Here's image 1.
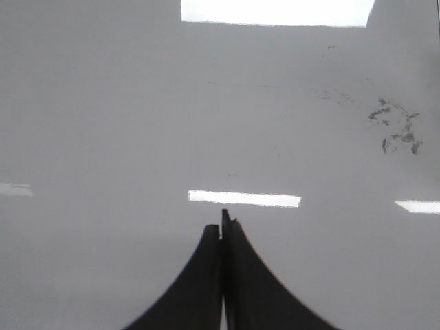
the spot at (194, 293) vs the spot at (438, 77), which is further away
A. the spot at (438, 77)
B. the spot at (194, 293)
A
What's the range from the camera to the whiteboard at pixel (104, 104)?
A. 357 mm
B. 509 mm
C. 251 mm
A
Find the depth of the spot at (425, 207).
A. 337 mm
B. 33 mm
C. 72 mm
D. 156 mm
A
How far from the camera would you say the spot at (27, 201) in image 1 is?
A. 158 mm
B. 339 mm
B
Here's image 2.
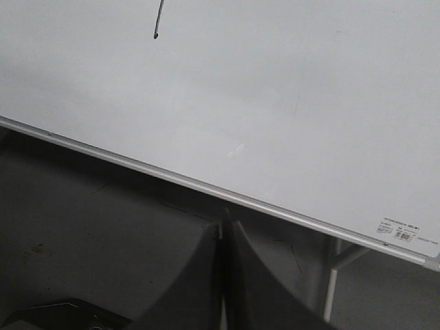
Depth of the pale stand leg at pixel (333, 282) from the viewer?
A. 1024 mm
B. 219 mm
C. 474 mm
A
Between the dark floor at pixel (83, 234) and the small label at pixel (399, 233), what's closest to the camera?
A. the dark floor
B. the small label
B
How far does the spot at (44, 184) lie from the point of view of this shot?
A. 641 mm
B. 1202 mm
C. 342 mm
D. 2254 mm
B
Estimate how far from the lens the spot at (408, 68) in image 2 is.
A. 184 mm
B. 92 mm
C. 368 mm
C
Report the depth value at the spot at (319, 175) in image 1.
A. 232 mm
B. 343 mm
B
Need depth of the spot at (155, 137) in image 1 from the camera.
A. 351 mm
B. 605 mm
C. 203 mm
A
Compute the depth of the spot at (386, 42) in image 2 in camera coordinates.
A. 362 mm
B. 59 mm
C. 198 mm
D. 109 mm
A
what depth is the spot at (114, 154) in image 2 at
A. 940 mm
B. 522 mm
B
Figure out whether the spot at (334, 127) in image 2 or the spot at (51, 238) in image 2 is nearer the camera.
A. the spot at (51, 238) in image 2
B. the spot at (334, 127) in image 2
B
